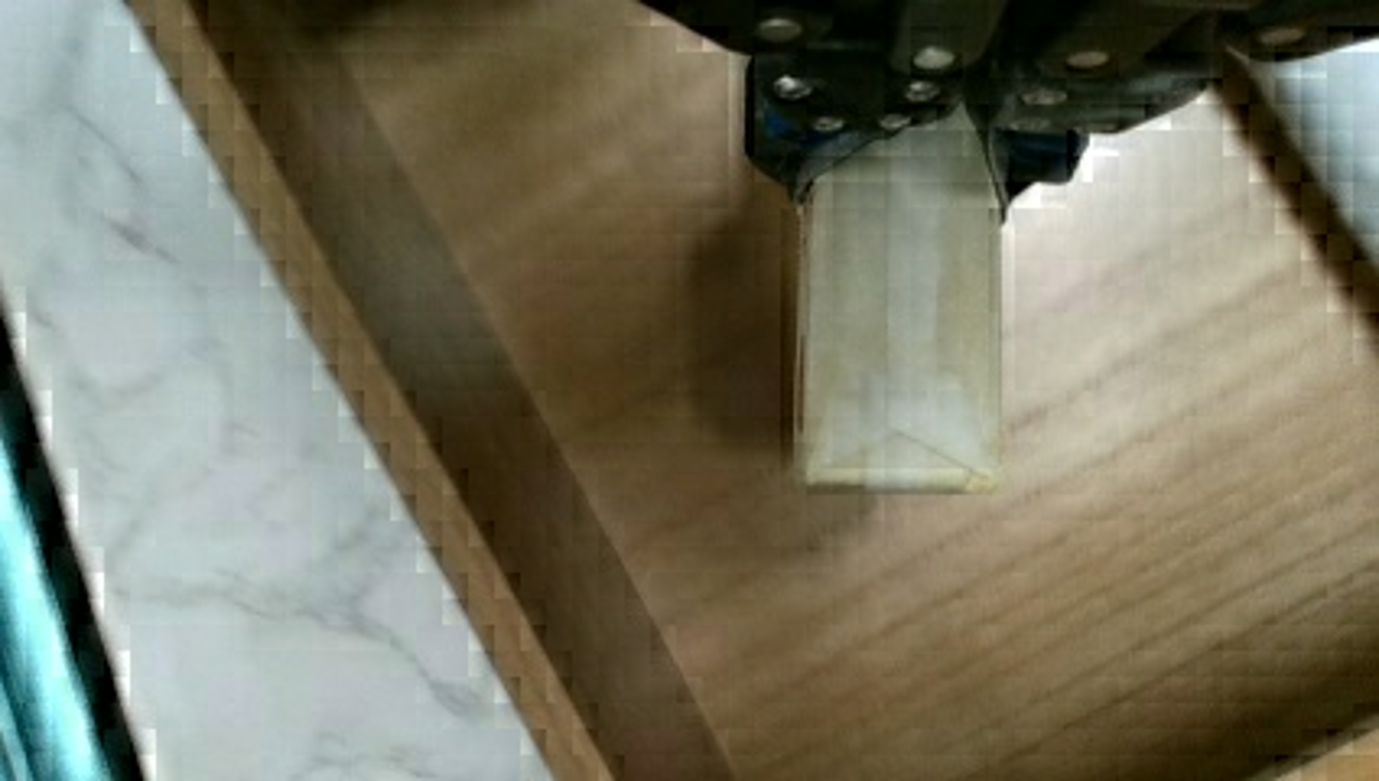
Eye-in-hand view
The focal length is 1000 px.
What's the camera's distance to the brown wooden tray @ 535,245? 0.234 m.
